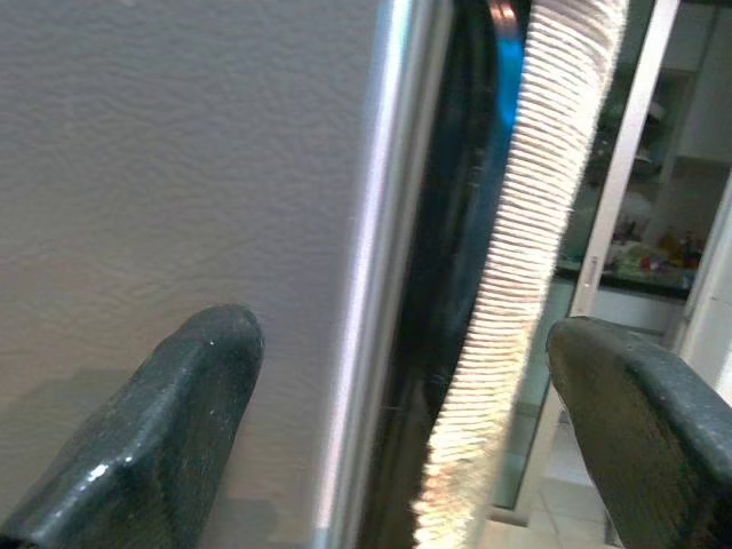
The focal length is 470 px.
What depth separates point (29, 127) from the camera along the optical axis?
0.294 feet

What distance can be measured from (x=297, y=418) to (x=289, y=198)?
0.051m

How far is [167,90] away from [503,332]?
0.272 feet

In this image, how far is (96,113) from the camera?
90mm

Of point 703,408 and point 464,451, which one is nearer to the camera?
point 703,408

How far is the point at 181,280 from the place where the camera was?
3.93 inches

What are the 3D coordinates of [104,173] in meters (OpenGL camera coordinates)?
(-0.054, 0.021, -0.093)

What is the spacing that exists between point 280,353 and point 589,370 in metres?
0.062

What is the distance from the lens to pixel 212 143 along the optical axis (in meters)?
0.092

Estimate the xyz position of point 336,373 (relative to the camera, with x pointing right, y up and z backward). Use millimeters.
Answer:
(-8, -22, -104)

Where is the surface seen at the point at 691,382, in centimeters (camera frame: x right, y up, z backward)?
(4.7, -1.6, -6.8)

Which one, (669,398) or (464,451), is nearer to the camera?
(669,398)

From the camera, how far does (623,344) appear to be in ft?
0.261

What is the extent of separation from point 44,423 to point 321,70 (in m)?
0.097

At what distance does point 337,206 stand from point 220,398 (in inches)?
1.70

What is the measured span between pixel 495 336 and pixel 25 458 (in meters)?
0.109

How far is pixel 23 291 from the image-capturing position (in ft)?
0.320

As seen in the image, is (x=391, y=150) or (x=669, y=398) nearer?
(x=669, y=398)

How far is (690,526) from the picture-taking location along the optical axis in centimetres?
6.2

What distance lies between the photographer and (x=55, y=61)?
0.284ft

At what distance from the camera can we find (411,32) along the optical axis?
0.086 meters
